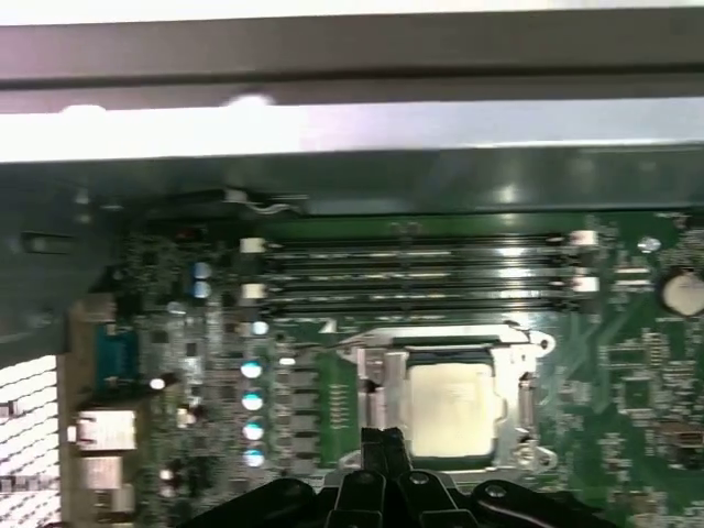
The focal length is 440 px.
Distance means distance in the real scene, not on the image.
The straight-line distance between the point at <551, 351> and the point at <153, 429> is 19 cm.
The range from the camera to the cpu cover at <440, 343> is 20 cm.
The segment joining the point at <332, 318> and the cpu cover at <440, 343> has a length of 5 cm.
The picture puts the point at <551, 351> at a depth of 21 cm.
